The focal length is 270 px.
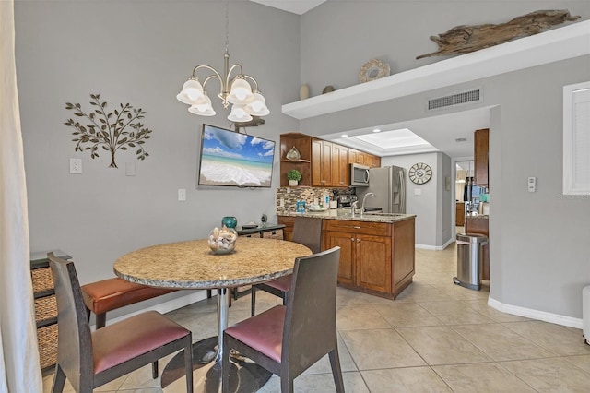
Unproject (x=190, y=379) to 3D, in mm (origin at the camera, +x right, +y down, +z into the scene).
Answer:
(-558, 976, 1430)

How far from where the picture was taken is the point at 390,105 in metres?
3.54

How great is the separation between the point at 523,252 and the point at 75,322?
3517 mm

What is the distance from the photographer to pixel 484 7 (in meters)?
2.85

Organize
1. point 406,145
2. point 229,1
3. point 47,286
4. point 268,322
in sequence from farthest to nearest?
point 406,145 → point 229,1 → point 47,286 → point 268,322

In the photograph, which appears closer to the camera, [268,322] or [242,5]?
[268,322]

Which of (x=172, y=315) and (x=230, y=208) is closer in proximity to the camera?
(x=172, y=315)

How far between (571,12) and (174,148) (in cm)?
398

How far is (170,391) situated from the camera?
1.61 m

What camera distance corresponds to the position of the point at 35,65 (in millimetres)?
2008

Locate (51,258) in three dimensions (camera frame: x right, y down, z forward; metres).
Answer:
(-1.08, 0.28, 1.19)

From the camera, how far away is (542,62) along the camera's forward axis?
249 cm

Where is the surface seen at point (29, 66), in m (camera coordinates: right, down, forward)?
(-1.96, -0.96, 1.98)

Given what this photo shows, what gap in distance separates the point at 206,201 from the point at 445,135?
367 centimetres

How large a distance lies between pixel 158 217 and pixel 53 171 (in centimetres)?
90

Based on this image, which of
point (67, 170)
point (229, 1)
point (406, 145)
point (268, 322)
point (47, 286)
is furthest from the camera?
point (406, 145)

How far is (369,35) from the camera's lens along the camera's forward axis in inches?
149

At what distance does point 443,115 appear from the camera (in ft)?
10.3

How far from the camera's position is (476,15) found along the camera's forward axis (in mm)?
2887

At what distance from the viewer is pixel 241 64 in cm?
360

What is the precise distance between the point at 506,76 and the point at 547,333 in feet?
7.99

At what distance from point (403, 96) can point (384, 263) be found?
2.10m

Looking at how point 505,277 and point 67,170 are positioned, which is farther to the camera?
point 505,277
